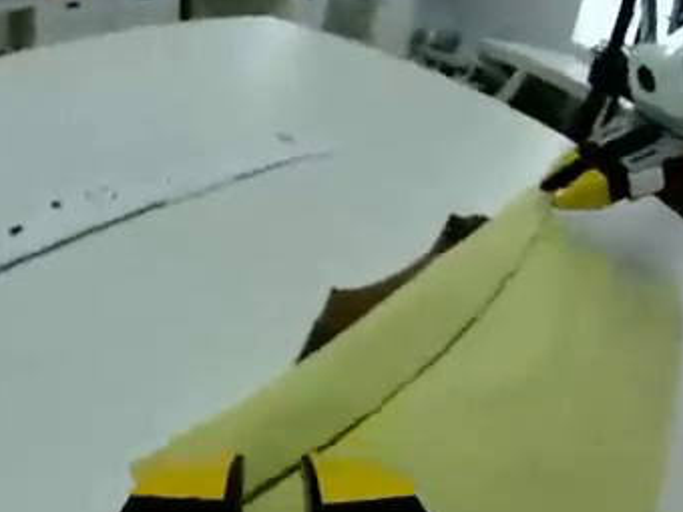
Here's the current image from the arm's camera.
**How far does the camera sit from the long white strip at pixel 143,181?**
0.274 meters

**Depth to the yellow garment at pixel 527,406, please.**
0.193 meters

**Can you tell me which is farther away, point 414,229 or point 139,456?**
point 414,229

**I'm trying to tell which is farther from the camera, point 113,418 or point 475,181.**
point 475,181

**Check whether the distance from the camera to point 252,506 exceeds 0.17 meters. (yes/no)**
no

